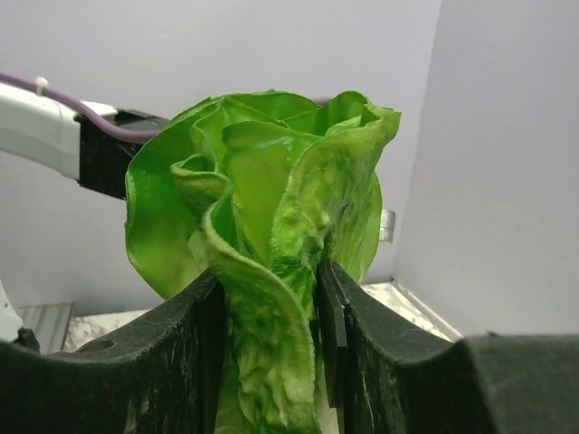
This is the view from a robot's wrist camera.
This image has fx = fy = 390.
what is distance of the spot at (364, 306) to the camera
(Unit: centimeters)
9.6 cm
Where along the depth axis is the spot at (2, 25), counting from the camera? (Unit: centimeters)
58.3 cm
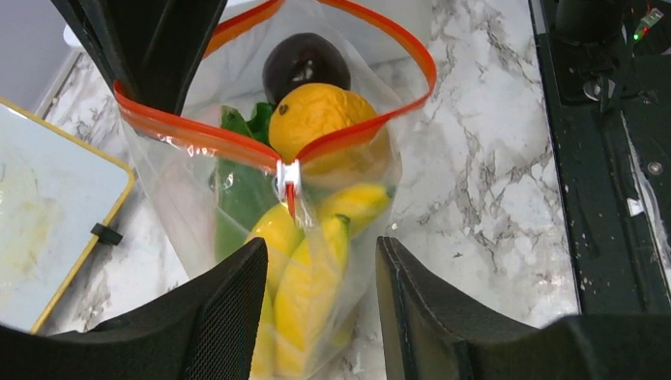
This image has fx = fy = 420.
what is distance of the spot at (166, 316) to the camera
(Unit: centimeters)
7.9 cm
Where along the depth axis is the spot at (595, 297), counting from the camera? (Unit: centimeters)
32.7 cm
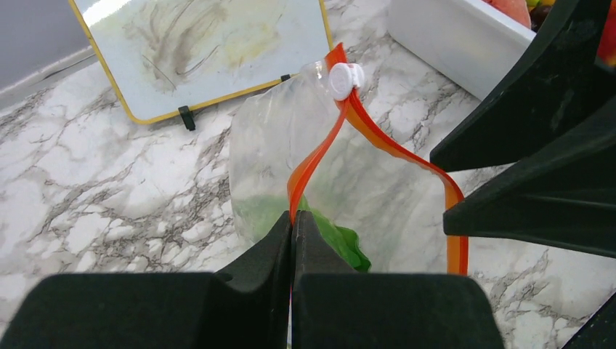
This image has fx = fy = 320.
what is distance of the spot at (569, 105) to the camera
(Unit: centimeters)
16.0 cm
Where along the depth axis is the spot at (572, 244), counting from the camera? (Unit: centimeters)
13.1 cm
